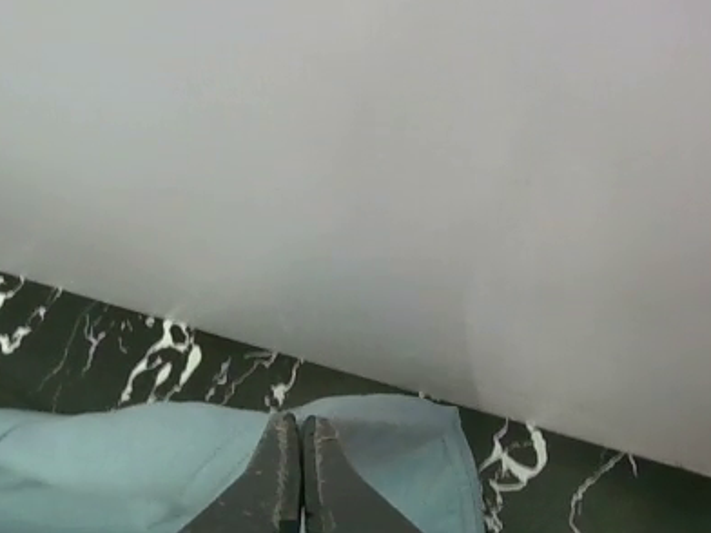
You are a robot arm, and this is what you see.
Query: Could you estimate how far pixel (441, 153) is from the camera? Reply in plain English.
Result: The camera is separated from pixel (441, 153) by 204 millimetres.
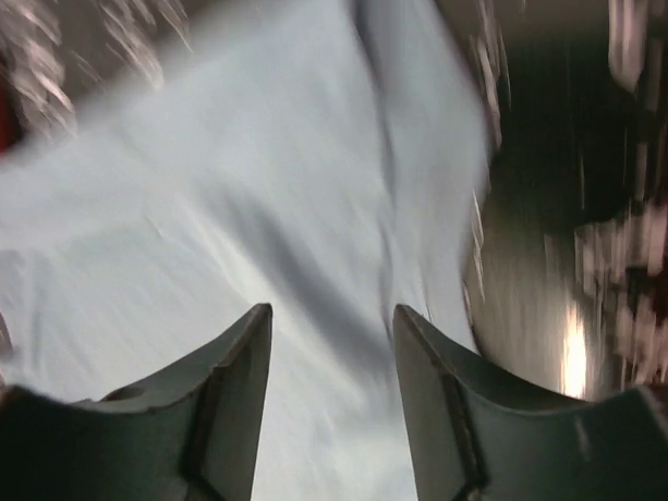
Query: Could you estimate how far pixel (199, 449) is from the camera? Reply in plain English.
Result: The camera is separated from pixel (199, 449) by 70 millimetres.
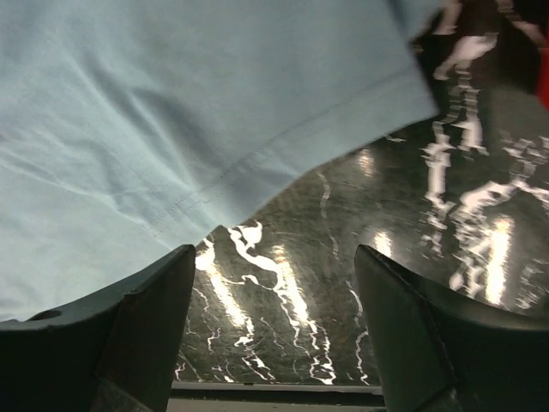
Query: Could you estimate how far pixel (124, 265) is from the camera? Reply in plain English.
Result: The camera is separated from pixel (124, 265) by 261 millimetres.
